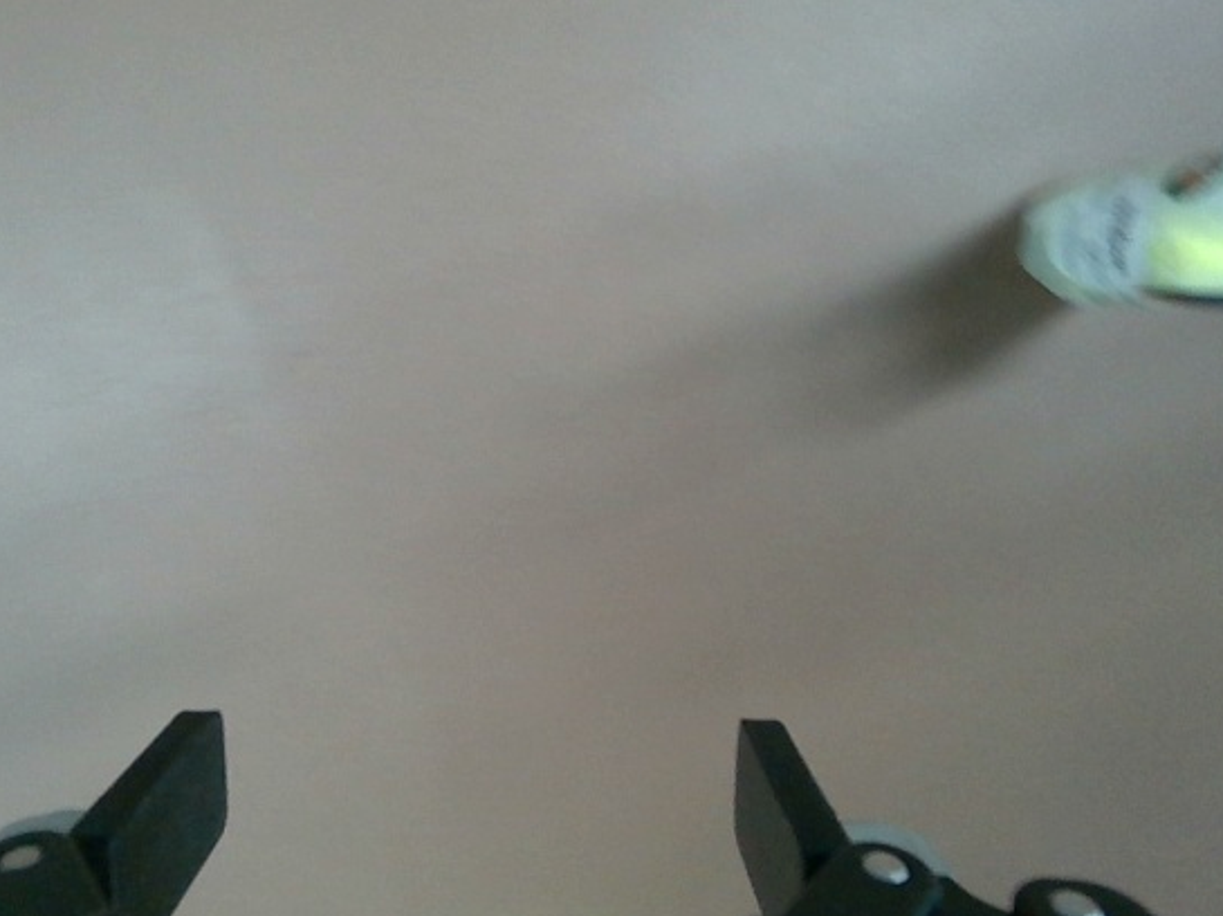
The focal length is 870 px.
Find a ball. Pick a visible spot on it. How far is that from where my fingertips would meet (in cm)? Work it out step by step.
Where the fingertips would meet: at (482, 767), depth: about 16.4 cm
Ball: at (1208, 250), depth: about 41.2 cm
Ahead = object depth - fingertip depth = 41.2 - 16.4 = 24.8 cm
Right of the fingertips: about 33.1 cm
Down from the fingertips: about -15.2 cm
Distance = sqrt(ahead^2 + right^2 + down^2) = sqrt(24.8^2 + 33.1^2 + (-15.2)^2) = 44.1 cm
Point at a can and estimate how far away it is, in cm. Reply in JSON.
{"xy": [1136, 241], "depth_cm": 43.2}
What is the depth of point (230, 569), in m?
0.510
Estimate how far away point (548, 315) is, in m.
0.498
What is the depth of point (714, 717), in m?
0.557
